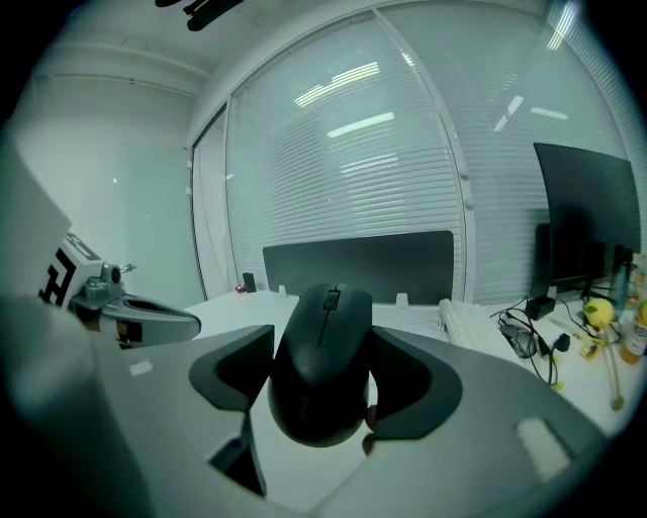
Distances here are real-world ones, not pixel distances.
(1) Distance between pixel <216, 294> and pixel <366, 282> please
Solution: 2019 millimetres.
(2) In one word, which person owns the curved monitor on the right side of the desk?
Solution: Unknown
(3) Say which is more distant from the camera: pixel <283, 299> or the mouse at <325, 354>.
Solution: Pixel <283, 299>.
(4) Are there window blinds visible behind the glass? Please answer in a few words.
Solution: Yes, blinds are visible.
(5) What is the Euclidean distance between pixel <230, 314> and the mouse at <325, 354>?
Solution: 641 millimetres.
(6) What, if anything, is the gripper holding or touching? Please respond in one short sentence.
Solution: The gripper is holding a black computer mouse between its jaws.
